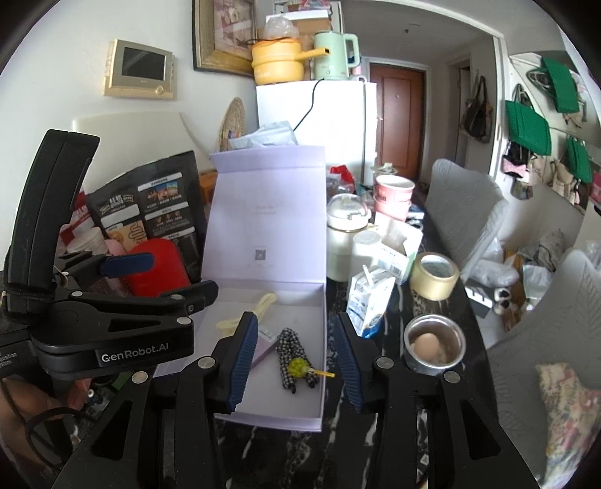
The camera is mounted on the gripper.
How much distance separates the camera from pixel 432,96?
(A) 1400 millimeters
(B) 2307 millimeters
(B)
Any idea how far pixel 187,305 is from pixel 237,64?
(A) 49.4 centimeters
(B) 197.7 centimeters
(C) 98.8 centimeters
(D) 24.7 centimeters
(C)
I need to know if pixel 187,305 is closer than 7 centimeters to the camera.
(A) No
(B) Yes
(A)
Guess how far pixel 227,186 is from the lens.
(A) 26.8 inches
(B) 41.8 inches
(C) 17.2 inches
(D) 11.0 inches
(C)
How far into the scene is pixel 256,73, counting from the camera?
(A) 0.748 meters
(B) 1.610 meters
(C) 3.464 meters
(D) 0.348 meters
(A)
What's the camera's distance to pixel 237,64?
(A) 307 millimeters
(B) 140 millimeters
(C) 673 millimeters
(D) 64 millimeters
(C)
